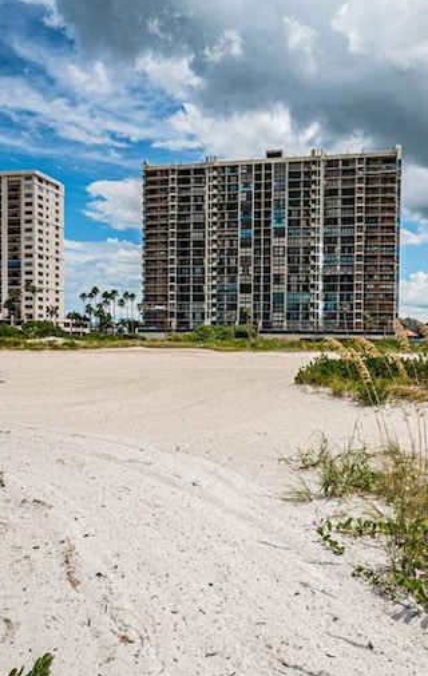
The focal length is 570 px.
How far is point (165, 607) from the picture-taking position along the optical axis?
313 cm

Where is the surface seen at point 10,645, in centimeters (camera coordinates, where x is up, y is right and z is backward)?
(-156, -103, -271)

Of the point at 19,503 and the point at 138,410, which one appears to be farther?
the point at 138,410

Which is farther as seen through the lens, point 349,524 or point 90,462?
point 90,462

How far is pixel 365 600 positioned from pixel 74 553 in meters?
1.97

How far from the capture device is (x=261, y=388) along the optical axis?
13.0m

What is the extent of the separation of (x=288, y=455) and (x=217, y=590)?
3477 millimetres

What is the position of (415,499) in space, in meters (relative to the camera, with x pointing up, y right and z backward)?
(-1.36, 1.67, -4.46)

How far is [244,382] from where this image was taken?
14643 millimetres

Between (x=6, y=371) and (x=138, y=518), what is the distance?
13635 mm

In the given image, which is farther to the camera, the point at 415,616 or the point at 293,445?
the point at 293,445

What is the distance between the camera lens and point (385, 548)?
3.77 metres

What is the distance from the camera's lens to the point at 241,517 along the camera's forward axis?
4620mm

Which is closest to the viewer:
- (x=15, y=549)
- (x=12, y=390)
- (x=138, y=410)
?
(x=15, y=549)

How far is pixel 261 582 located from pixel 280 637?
0.60 metres

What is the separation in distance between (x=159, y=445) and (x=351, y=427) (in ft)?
9.91

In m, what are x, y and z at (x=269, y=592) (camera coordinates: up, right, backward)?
(-1.59, 0.35, -3.30)

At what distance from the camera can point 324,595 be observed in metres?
3.26

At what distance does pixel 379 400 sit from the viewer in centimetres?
984

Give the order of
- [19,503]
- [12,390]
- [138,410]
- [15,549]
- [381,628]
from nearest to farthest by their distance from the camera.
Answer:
[381,628] < [15,549] < [19,503] < [138,410] < [12,390]

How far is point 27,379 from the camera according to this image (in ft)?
49.3

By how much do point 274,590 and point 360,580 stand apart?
0.58m

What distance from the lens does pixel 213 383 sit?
14309mm
